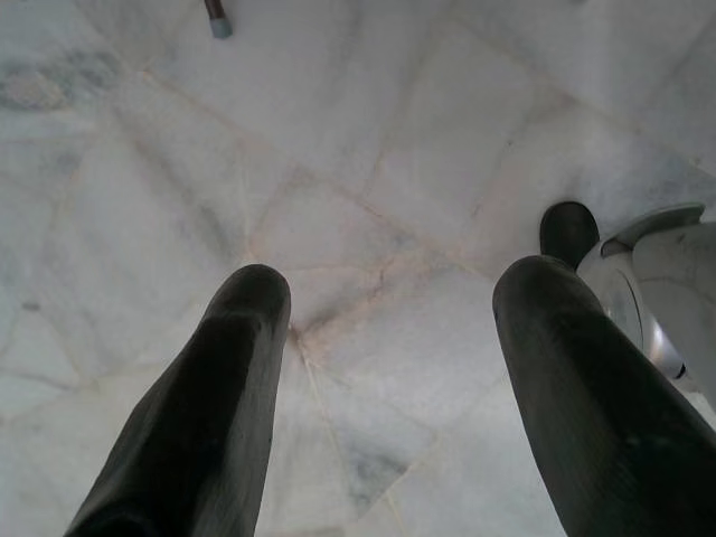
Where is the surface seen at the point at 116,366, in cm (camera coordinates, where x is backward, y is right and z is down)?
(-71.1, -38.4, 15.6)

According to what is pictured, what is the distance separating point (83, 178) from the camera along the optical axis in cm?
67.9

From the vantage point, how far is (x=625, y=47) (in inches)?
20.64

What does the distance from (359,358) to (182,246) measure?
0.304 m

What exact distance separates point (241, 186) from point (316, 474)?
0.437m

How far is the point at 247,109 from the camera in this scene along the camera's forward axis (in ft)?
2.027

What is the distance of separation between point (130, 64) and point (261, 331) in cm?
70.6

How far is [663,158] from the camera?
0.533m

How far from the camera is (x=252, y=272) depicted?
0.099 metres

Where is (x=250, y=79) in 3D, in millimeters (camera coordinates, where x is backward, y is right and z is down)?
(-612, -150, -253)

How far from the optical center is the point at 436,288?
60.7 cm

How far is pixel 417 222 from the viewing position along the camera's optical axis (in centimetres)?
59.9

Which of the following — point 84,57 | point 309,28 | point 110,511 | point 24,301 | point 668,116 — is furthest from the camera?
point 24,301

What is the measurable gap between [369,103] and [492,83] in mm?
155

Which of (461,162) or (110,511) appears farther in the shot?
(461,162)

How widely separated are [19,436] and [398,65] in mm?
854

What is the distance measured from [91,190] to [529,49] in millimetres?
640

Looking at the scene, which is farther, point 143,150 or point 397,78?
point 143,150

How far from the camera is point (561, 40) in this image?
535mm

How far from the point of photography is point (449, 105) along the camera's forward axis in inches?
22.42

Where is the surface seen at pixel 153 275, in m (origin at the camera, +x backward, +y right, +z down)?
(-0.679, -0.310, 0.013)

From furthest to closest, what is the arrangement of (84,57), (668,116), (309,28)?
(84,57) → (309,28) → (668,116)
